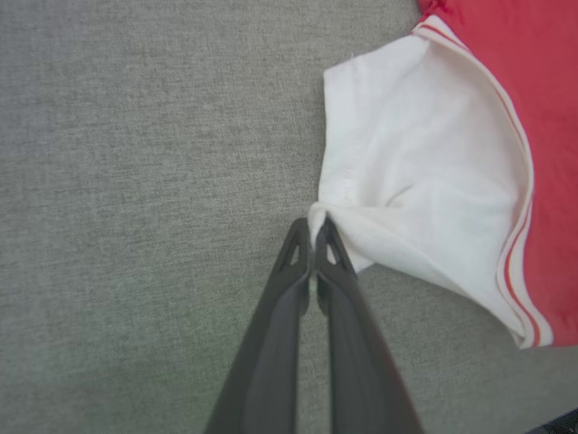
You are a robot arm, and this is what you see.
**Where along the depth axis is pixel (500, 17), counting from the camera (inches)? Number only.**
5.8

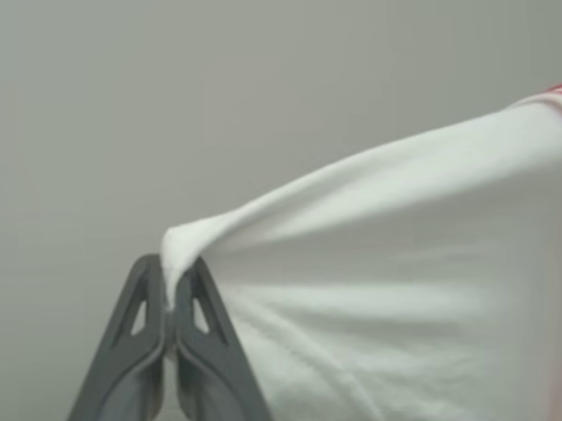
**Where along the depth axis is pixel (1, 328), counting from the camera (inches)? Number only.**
24.4

